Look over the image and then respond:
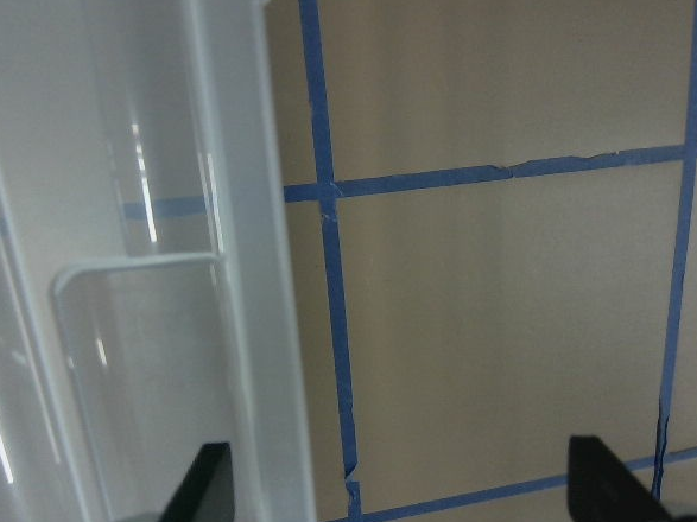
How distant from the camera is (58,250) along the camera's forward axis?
12.07 inches

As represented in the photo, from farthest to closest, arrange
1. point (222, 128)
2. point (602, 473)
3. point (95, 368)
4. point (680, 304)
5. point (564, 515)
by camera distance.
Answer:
point (564, 515) > point (680, 304) > point (95, 368) > point (222, 128) > point (602, 473)

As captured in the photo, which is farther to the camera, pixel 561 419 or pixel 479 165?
pixel 561 419

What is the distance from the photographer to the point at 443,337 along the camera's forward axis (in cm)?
36.3

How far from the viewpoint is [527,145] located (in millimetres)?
334

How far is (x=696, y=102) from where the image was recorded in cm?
34.3

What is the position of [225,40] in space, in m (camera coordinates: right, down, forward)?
(-0.065, -0.116, 0.289)

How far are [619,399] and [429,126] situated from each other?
0.819 ft

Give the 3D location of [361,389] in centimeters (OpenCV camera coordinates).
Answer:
(0.9, 8.5, 36.5)

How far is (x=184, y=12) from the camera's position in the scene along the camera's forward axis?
282 millimetres

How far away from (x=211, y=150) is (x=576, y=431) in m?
0.322

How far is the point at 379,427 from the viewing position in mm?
375

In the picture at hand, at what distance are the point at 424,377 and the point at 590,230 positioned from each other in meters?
0.146

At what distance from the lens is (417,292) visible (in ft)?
1.150

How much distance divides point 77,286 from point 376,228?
17.4cm

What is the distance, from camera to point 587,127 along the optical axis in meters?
0.336

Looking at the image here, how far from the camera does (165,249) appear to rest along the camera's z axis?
31.6 centimetres

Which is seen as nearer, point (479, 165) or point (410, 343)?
point (479, 165)

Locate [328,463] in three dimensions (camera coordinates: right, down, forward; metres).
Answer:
(-0.014, 0.137, 0.377)

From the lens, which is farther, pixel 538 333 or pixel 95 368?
pixel 538 333

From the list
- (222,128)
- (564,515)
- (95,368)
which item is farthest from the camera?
(564,515)

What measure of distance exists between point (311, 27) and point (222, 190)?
0.331ft

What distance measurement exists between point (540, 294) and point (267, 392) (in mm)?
190
